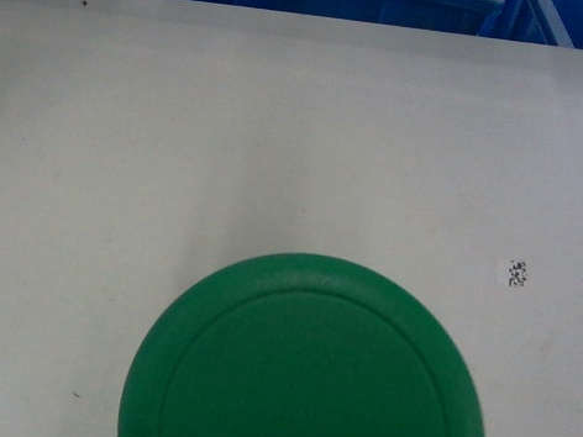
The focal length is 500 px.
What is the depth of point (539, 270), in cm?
28.9
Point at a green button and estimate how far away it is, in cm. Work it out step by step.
Pixel: (303, 411)
Opposite edges: (120, 412), (481, 412)
Apparent size = 481 − 120 = 361 px
True size ≈ 4.8 cm
Distance from the camera = focal length × true size ÷ apparent size = 500 × 4.8 ÷ 361 = 6.6 cm
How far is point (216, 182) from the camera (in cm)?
31.9
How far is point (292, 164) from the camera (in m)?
0.33
